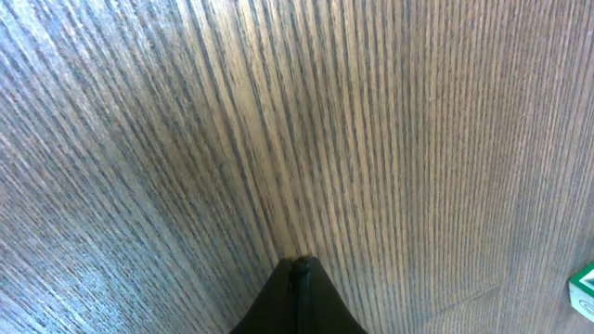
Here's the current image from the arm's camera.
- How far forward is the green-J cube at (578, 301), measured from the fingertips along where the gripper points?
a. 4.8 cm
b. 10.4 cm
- a
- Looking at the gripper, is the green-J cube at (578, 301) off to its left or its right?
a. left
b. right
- b
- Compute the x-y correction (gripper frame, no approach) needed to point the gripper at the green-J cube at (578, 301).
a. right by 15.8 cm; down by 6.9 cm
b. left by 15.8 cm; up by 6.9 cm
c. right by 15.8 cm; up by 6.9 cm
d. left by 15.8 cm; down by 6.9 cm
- a
